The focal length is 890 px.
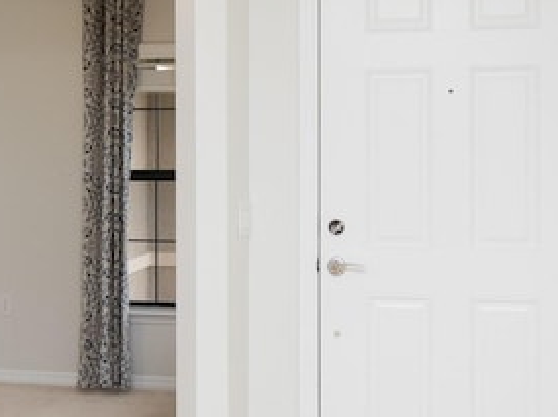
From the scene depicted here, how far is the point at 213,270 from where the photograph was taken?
2838 mm

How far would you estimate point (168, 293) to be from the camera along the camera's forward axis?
572 centimetres

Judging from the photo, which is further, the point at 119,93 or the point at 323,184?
the point at 119,93

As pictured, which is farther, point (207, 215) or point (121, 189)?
point (121, 189)

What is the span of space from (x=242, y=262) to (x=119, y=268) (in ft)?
7.38

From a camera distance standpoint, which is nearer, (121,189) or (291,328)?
(291,328)

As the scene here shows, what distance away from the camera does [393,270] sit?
3.19m

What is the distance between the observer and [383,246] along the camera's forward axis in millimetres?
3197

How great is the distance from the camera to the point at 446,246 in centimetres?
316

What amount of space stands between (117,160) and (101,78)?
495 millimetres

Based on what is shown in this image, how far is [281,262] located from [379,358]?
1.60ft

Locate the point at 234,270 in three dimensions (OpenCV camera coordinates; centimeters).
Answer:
(-15, 21, 297)

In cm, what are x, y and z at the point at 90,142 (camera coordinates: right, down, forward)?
(-111, -39, 517)

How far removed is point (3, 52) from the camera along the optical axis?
5.39 m

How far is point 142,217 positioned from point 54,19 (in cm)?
136

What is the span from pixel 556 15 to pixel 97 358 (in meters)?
3.35

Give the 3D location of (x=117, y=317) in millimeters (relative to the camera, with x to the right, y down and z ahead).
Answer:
(-958, 644, 5242)

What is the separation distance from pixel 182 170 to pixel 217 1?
0.55 meters

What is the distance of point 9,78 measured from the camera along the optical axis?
539 centimetres

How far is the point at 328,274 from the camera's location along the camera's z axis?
10.6 feet

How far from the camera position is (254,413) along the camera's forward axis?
3.26 m
